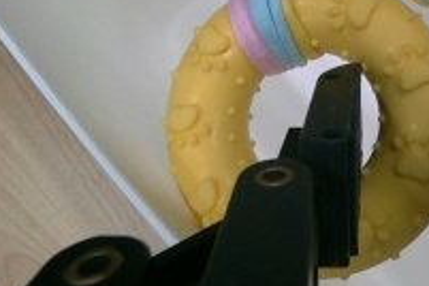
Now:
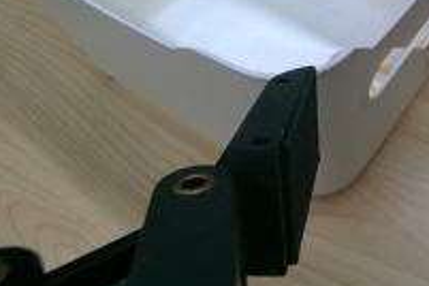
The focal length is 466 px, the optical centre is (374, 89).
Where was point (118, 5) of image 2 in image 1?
out of view
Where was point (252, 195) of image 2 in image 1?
on the gripper
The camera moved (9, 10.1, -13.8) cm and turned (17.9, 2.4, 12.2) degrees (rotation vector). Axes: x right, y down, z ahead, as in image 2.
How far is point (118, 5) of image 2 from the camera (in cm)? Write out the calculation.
Same point in image 1: out of view, so can't triangulate
Depth: about 38.1 cm
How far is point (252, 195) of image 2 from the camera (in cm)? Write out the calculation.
Same point in image 1: it moves with the camera, so can't triangulate
Depth: about 7.4 cm
